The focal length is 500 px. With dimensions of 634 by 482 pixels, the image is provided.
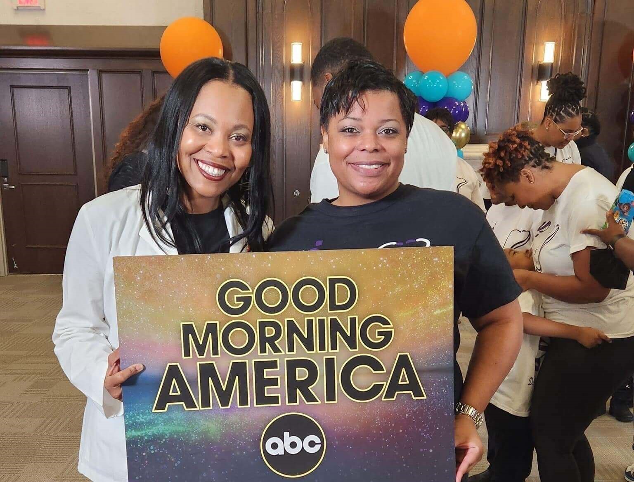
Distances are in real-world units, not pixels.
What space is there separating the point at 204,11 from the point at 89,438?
4.73 m

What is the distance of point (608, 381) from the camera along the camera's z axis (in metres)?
1.64

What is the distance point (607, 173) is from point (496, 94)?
199 centimetres

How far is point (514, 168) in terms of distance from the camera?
1.80 m

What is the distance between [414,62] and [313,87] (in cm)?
280

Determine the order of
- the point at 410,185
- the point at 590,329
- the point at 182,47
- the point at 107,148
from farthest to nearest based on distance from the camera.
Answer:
the point at 107,148, the point at 182,47, the point at 590,329, the point at 410,185

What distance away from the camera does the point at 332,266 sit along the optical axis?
2.75 feet

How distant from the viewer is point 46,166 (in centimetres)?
573

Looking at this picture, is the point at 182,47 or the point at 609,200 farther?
the point at 182,47

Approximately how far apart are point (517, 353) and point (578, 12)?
16.6 feet

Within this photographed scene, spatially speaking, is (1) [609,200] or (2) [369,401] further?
(1) [609,200]

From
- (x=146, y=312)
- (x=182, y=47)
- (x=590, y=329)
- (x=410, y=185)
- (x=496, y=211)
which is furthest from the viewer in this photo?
(x=182, y=47)

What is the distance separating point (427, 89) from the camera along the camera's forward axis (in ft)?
13.3

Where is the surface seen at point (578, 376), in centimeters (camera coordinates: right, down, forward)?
(86, 45, 164)

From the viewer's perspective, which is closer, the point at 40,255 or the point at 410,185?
the point at 410,185

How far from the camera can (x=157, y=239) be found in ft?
3.42

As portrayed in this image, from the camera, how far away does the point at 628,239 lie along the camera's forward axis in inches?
61.9

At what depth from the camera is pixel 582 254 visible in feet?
5.37

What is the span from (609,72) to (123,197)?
5.36m

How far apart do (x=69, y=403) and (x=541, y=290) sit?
273 cm

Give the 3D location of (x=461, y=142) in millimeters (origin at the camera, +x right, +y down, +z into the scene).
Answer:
(1220, -829, 4207)

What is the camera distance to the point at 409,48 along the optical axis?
4.24 meters

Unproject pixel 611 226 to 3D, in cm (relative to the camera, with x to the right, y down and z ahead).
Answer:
(93, -5, 158)
